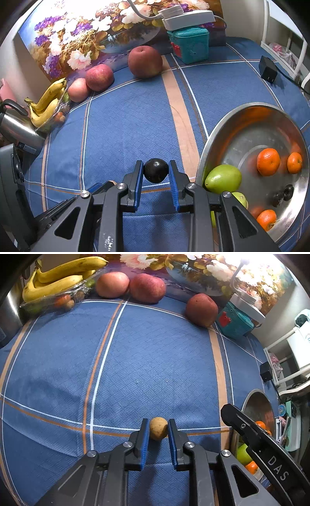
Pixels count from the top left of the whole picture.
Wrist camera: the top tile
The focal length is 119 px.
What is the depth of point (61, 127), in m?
0.280
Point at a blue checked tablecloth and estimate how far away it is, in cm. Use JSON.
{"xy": [124, 126], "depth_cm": 21.2}
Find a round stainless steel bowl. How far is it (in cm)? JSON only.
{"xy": [242, 124], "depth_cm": 14.3}
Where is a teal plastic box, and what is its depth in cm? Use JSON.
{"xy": [190, 45], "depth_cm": 19.1}
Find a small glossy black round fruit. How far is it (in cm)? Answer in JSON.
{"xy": [156, 170], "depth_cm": 11.1}
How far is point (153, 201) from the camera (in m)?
0.149
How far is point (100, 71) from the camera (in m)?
0.239
